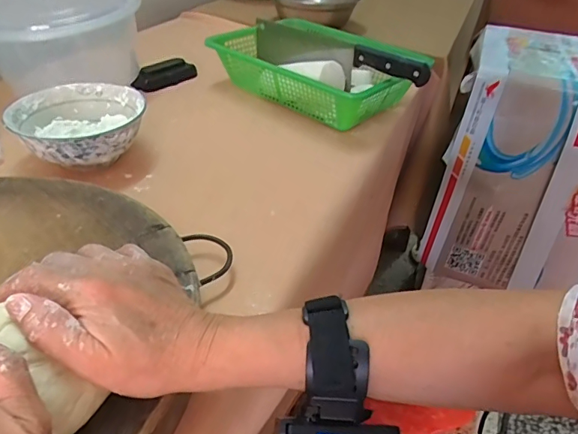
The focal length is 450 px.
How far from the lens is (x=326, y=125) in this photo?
0.67 meters

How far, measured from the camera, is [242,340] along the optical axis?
263 millimetres

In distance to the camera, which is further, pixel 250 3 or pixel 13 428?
pixel 250 3

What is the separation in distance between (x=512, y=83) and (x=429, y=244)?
1.307 ft

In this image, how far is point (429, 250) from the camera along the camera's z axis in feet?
3.34

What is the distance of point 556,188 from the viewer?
79.6cm

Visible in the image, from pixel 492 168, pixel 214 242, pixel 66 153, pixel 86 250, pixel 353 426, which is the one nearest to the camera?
pixel 353 426

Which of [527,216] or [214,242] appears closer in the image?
[214,242]

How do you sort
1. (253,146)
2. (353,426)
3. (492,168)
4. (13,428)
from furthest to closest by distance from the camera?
(492,168), (253,146), (353,426), (13,428)

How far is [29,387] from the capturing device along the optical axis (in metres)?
0.22

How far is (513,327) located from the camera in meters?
0.25

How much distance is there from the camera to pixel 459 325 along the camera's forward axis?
25.4cm

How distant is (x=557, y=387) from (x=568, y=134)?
0.63 metres

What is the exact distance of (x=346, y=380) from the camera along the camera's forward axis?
0.811ft

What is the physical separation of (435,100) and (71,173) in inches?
26.34

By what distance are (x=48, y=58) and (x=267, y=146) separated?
0.37 meters

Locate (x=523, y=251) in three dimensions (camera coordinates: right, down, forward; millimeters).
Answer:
(471, 70, 892)

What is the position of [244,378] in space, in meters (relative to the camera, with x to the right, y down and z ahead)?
(-0.025, 0.092, 0.261)

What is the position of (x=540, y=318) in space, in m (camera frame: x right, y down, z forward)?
(0.138, 0.056, 0.244)

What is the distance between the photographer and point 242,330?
26.7cm

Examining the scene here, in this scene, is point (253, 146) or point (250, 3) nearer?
point (253, 146)

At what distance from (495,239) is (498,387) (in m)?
0.72
